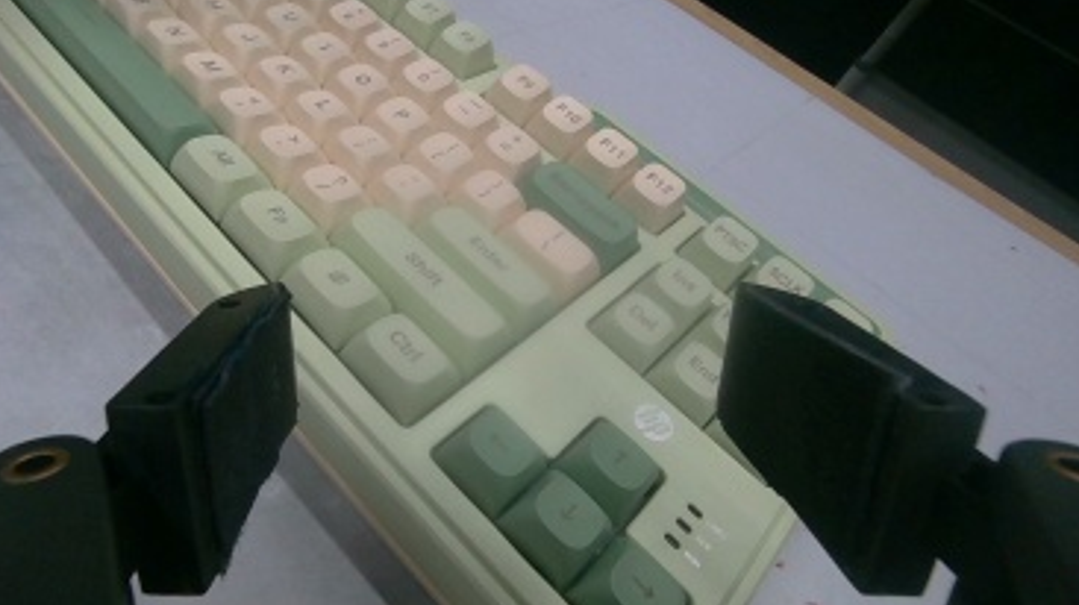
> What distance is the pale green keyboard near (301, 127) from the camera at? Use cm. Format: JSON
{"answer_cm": 18.3}
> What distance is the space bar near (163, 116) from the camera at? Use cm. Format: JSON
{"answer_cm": 16.7}
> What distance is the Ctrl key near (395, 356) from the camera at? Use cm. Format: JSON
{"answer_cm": 13.9}
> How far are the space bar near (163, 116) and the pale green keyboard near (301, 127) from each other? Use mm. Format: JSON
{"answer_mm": 36}
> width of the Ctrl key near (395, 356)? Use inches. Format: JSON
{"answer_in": 0.9}
